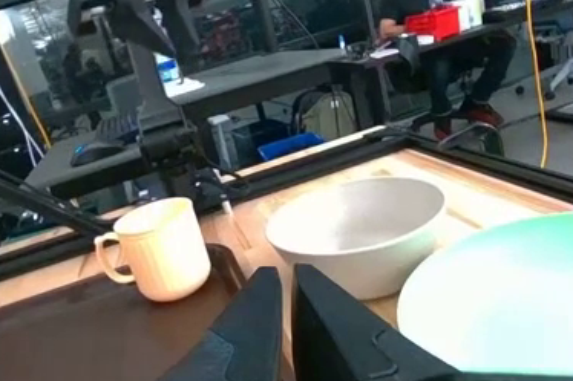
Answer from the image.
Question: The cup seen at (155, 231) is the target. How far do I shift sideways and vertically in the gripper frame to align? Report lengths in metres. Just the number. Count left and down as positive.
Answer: (0.092, 0.148)

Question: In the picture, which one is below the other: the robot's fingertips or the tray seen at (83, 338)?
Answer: the tray seen at (83, 338)

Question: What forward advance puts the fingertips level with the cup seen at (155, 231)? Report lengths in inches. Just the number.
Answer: 14.0

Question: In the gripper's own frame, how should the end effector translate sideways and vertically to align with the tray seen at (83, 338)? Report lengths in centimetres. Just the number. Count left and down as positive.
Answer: (16.8, 25.6)

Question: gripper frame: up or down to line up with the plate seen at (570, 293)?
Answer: down

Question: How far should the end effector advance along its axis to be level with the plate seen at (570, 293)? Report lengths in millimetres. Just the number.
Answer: 234

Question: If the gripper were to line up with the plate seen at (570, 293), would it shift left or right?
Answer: right

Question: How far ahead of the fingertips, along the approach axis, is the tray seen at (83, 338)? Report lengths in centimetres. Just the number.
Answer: 32.9

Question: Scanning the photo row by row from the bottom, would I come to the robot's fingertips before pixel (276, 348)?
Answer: no

